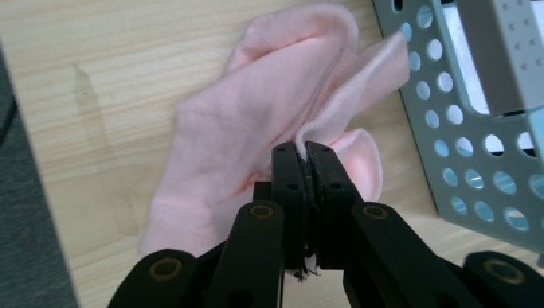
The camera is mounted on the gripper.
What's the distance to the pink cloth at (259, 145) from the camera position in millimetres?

Roughly 147 mm

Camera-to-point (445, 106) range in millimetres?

Roughly 133 mm

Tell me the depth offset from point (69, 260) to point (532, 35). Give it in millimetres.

Roughly -63 mm

